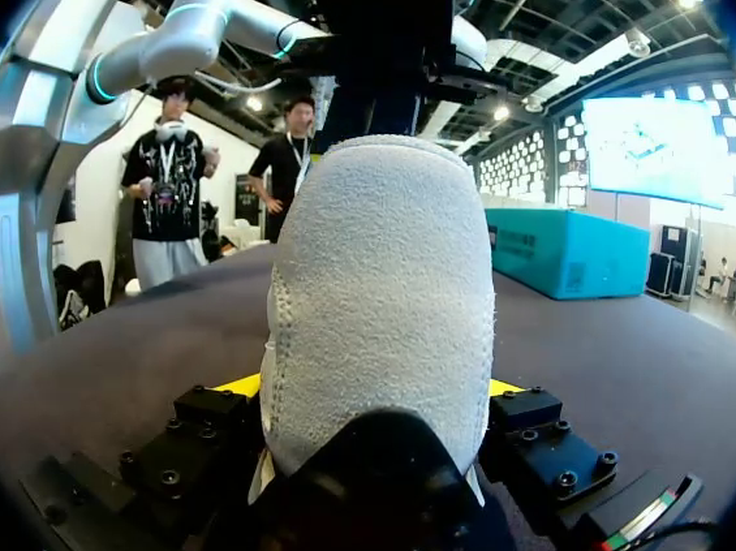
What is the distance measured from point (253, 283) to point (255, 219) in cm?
416.4

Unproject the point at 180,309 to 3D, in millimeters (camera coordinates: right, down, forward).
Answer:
(-225, 41, 272)

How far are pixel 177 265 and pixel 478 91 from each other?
148.5 centimetres

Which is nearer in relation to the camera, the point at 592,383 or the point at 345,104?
the point at 345,104

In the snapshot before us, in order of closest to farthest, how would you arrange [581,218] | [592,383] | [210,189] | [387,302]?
[387,302]
[592,383]
[581,218]
[210,189]

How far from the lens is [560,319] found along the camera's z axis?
0.278 m

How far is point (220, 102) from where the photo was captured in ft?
13.557

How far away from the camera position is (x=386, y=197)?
62mm

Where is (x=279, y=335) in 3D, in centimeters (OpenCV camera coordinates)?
(-2.1, 1.4, 6.0)

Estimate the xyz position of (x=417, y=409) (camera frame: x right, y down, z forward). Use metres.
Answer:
(0.010, 0.029, 0.053)

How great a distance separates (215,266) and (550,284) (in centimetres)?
62.6

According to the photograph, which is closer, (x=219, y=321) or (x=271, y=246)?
(x=219, y=321)

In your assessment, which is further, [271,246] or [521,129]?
[521,129]

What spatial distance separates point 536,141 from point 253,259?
24.065ft

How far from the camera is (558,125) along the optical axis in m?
4.615

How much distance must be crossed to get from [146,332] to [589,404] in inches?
14.87

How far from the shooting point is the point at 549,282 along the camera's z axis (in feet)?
1.219

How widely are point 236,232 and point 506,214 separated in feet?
13.251

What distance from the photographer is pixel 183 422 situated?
5.9cm

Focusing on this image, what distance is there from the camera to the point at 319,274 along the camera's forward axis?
0.061 meters

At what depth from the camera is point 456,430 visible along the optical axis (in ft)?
0.175

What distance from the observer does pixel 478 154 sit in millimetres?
6581

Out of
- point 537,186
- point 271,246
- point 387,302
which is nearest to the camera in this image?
point 387,302
